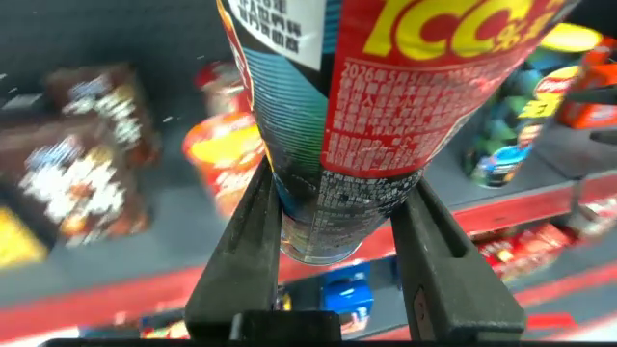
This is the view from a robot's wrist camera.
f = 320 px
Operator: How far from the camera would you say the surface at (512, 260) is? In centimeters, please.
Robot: 72.1
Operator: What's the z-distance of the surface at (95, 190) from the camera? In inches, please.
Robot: 12.6
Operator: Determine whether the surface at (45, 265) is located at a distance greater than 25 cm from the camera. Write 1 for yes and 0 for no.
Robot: 1
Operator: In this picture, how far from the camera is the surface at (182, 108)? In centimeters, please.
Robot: 53.1
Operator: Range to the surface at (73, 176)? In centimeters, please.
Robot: 30.2
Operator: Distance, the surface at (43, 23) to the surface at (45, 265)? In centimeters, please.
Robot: 30.6
